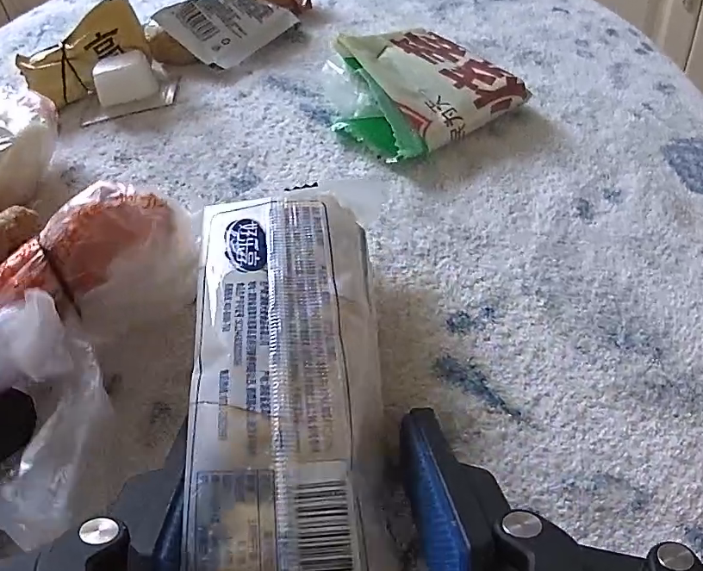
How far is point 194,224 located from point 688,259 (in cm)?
15.8

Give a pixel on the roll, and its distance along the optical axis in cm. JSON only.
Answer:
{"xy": [15, 286], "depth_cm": 11.7}

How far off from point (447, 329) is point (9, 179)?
0.157 m

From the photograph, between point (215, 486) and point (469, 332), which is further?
point (469, 332)

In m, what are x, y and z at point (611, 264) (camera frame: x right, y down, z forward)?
(0.076, -0.006, 0.143)

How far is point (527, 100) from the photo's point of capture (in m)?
0.185

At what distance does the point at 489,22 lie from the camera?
0.771 ft

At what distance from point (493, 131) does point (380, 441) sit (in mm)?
127

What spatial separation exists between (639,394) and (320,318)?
0.083 m

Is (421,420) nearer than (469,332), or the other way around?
(421,420)

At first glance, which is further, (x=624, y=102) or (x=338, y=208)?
(x=624, y=102)

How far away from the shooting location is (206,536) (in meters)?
0.082

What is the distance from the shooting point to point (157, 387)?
13.1cm

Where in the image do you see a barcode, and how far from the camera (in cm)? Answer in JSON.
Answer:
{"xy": [326, 551], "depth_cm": 8.2}

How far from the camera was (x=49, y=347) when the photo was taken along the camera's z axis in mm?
112

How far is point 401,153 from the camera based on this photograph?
17.0cm

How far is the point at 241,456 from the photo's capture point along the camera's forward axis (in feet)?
0.300

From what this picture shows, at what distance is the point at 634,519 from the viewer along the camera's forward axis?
0.329ft

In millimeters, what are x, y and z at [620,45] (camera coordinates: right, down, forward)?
(136, -118, 221)
